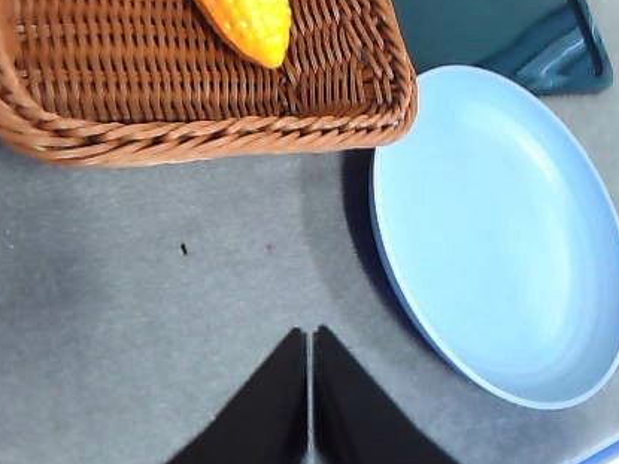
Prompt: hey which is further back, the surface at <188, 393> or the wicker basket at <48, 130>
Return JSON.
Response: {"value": "surface at <188, 393>"}

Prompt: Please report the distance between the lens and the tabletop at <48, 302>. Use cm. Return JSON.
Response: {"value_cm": 26.6}

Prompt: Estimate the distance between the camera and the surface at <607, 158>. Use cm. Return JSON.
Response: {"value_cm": 51.1}

